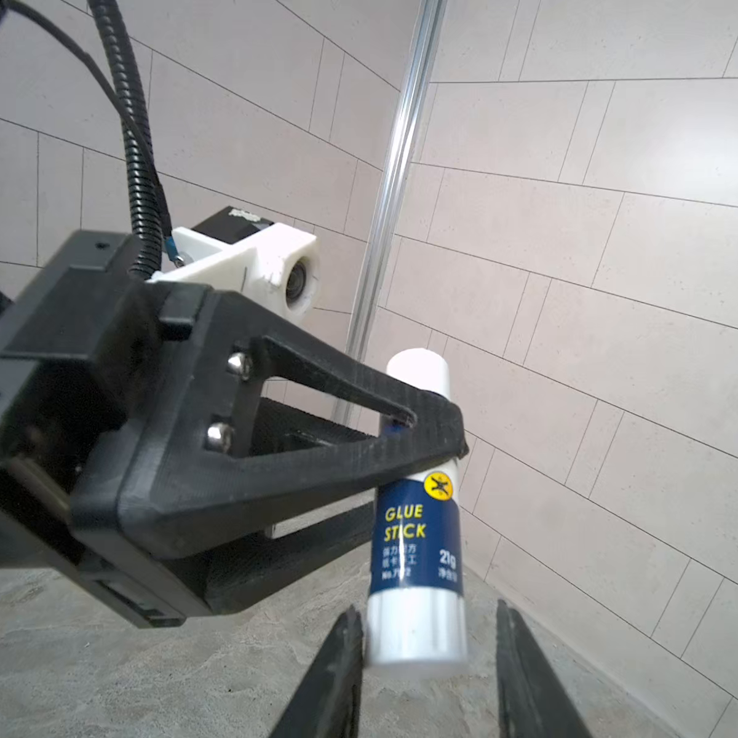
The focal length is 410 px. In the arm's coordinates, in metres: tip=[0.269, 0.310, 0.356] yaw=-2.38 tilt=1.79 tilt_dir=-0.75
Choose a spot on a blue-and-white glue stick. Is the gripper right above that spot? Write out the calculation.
Blue-and-white glue stick: pixel (419, 530)
Spot straight below the gripper: (422, 637)
Error right in the picture ≈ -0.004 m
Error up in the picture ≈ 0.018 m
Picture right, in the arm's axes = (cos(yaw), sin(yaw)) = (cos(-2.38), sin(-2.38)) = (-0.724, -0.690)
Picture up, in the arm's axes = (-sin(yaw), cos(yaw)) = (0.690, -0.724)
Move = error right × picture right + error up × picture up = -0.004 × (-0.724, -0.690) + 0.018 × (0.690, -0.724) = (0.015, -0.010) m
Target = tip + move = (0.269, 0.310) + (0.015, -0.010) = (0.284, 0.300) m
Length of the move = √(0.015² + (-0.010)²) = 0.018 m
Lined up (within 0.02 m)? 0.018 < 0.02, so yes
